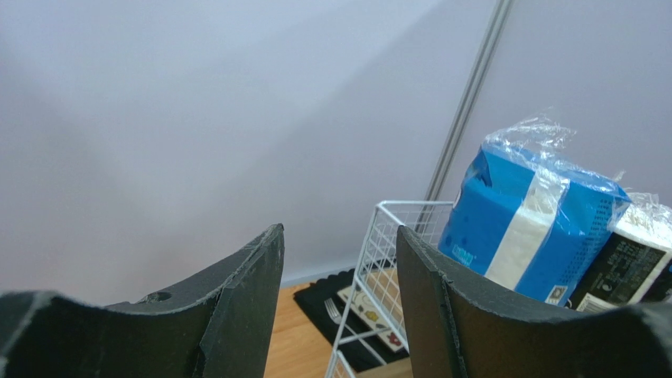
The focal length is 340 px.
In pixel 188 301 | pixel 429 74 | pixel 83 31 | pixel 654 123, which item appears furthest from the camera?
pixel 429 74

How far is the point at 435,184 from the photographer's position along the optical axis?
3.449ft

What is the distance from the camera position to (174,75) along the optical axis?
0.545m

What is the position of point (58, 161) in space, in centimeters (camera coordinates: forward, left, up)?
(51.1, 41.2, 4.1)

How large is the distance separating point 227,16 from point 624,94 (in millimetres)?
765

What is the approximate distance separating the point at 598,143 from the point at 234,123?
2.445ft

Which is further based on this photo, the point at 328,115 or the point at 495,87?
the point at 495,87

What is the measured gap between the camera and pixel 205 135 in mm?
615

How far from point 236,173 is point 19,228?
33.9 cm

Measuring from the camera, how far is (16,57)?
0.439 m

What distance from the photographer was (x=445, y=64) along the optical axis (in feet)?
2.815

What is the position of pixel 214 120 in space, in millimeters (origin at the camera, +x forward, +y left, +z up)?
(611, 216, 122)

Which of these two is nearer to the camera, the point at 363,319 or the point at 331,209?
the point at 363,319

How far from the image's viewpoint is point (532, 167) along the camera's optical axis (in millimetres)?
244

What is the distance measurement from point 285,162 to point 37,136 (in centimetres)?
40.0

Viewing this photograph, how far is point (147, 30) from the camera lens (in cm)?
50.1

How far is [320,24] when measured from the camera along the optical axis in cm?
64.0

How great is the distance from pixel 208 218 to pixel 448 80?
2.230 feet

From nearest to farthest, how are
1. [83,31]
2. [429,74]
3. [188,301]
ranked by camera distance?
[188,301]
[83,31]
[429,74]

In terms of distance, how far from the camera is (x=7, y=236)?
51.8 centimetres

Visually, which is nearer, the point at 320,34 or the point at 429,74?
the point at 320,34

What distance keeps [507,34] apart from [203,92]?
0.743 meters

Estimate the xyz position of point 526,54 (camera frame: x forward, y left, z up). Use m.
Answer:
(0.815, -0.460, 0.325)
